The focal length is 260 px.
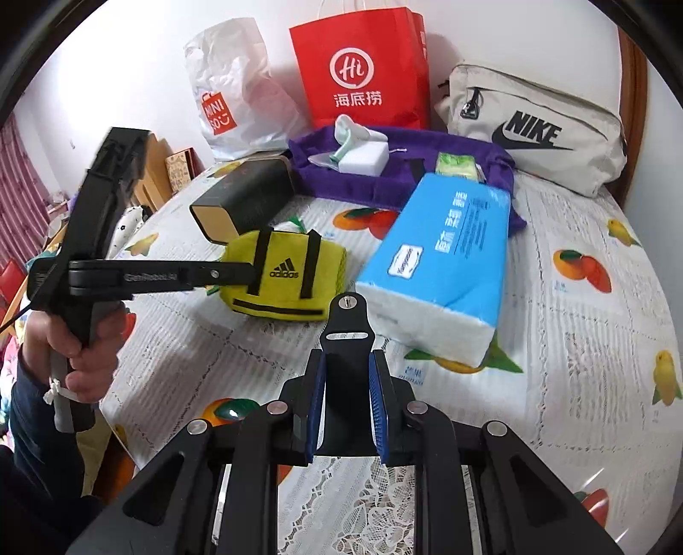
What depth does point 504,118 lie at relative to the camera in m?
0.293

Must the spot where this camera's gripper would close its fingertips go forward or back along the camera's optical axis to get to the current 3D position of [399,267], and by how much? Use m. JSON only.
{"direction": "forward", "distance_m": 0.026}

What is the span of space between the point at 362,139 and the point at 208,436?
15.85 inches

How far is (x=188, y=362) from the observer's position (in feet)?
0.647

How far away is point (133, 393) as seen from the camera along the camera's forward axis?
181mm

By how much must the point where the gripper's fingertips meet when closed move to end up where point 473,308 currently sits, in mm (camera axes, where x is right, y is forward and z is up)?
(68, 3, 27)

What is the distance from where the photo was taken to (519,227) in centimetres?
24.1

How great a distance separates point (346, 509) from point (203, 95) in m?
0.660

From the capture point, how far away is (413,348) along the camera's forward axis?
0.180 m

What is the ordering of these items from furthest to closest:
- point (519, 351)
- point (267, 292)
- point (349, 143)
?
point (349, 143)
point (267, 292)
point (519, 351)

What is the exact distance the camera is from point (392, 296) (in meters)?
0.149

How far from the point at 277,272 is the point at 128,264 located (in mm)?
122

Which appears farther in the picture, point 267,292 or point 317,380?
point 267,292

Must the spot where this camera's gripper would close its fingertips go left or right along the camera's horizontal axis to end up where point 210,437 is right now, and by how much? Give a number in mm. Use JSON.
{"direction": "left", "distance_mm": 40}

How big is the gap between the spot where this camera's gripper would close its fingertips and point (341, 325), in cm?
2.0

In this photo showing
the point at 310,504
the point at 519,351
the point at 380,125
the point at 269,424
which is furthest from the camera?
the point at 380,125

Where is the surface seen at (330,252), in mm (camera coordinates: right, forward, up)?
(-14, 220, 32)

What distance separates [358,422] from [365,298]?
0.258 ft

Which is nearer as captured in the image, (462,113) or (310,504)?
(310,504)

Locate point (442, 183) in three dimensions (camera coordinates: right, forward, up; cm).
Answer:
(8.6, 21.1, 9.6)

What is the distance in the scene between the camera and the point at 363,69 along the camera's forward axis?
33.8 centimetres

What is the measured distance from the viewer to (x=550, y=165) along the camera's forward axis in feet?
0.949

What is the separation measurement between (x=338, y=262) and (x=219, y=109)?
0.459m

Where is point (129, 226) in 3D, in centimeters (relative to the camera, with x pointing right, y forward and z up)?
(-103.6, 91.1, 30.9)

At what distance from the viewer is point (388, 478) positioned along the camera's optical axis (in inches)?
4.93

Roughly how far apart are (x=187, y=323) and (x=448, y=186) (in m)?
0.277

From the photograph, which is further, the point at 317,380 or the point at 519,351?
the point at 519,351
